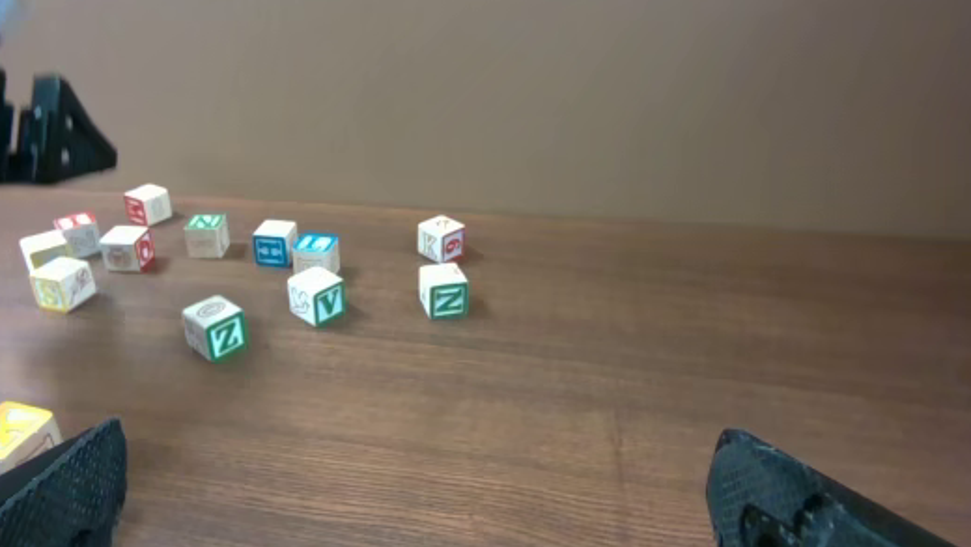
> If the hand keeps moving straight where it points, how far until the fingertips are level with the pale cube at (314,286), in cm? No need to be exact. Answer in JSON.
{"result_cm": 31}
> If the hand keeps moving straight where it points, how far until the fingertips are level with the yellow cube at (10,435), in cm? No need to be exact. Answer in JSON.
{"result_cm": 14}
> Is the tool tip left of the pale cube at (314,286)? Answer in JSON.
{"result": false}
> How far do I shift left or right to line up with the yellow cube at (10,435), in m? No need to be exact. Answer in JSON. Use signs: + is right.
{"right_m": -0.19}
